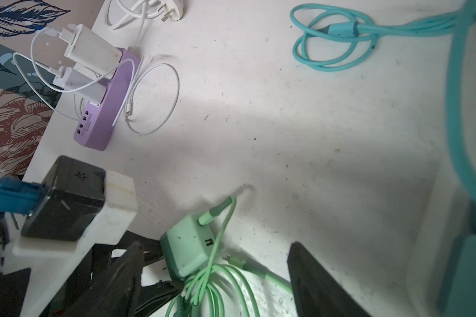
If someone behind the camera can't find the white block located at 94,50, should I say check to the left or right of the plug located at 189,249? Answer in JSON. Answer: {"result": "left"}
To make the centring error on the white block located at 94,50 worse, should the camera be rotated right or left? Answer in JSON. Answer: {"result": "right"}
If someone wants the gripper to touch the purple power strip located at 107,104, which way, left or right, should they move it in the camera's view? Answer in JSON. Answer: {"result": "left"}
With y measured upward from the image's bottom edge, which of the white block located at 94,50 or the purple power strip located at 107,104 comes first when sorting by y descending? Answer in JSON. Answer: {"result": "the white block"}
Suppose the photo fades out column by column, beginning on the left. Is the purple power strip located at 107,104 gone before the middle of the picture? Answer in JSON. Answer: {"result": "yes"}
